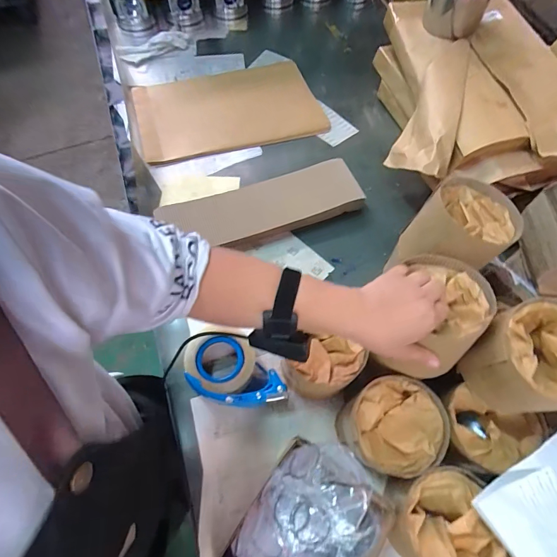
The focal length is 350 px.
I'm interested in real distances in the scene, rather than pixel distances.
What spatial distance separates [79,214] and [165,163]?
58.8 cm

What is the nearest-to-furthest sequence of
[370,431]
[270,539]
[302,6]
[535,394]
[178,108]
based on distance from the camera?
[535,394] → [270,539] → [370,431] → [178,108] → [302,6]

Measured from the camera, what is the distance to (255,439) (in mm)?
536

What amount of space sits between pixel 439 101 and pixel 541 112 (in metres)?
0.164

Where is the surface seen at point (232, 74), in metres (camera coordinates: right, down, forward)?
(-0.119, -0.531, 0.915)

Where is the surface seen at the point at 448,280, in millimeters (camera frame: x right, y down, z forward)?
(212, 2, 437)

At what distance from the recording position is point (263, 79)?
909 mm

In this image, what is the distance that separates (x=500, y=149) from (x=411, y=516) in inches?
22.73

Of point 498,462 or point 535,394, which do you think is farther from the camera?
point 498,462

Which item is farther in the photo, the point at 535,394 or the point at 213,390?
the point at 213,390

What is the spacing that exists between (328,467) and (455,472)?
0.506 ft

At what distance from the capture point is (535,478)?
399 millimetres

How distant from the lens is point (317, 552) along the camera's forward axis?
16.19 inches

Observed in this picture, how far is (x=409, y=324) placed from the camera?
35.8 cm

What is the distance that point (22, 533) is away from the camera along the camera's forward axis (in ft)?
0.562

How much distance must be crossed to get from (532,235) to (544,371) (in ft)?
0.694

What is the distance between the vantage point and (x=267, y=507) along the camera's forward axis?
43.4 centimetres

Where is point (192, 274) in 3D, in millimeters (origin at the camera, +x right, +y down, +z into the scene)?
(-84, -4, 344)

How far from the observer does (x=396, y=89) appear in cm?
75.4

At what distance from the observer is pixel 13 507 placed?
169mm

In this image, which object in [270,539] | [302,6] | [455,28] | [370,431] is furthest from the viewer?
[302,6]

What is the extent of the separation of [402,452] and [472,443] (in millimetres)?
89

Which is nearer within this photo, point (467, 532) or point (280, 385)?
point (467, 532)
